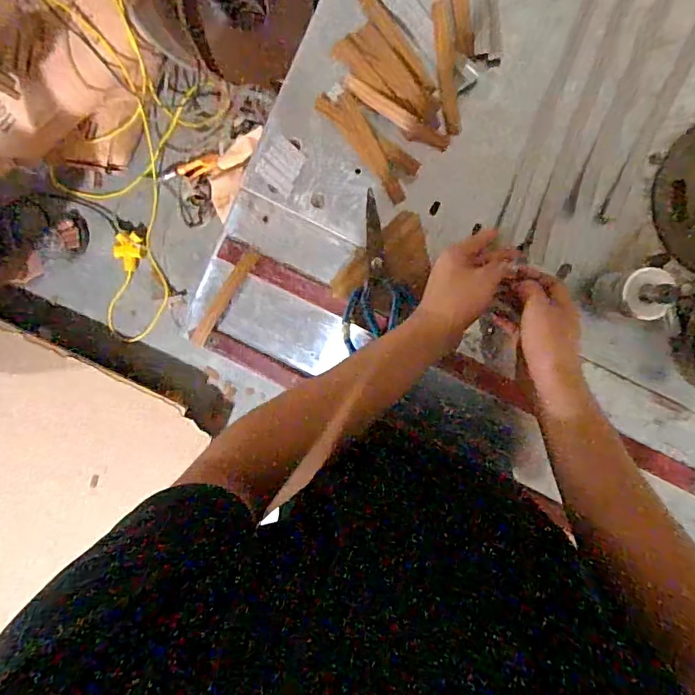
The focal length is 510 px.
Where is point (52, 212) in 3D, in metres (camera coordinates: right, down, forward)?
(-0.866, -0.397, 1.508)

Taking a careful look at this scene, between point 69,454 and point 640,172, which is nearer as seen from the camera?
point 640,172

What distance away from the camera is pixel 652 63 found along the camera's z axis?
23.70 inches

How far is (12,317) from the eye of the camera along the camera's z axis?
144.6 cm

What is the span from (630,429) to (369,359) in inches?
15.31

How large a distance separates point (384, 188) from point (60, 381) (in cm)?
128.5

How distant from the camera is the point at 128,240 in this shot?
1.53 metres

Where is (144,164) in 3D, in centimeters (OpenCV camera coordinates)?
(-59.3, -53.6, 150.2)

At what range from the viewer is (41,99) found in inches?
52.72

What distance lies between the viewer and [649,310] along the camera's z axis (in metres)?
0.54

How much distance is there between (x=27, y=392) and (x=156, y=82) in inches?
37.15

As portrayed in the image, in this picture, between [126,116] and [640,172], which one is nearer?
[640,172]

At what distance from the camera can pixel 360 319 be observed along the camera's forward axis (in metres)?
0.66

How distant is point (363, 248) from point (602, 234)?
0.29 m

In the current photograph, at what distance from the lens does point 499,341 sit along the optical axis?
51.9cm

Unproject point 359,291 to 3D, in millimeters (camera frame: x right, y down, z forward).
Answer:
(16, -71, 657)

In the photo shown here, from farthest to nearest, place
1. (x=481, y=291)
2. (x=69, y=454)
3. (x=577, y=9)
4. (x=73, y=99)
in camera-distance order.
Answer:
(x=69, y=454) → (x=73, y=99) → (x=577, y=9) → (x=481, y=291)

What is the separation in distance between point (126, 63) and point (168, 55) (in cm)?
11.0

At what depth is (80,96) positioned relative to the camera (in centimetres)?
135.9

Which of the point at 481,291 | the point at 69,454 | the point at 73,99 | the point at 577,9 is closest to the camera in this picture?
the point at 481,291

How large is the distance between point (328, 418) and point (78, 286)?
1.46 metres

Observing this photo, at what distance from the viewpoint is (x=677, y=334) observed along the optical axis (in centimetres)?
64.1

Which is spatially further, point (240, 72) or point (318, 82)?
point (240, 72)
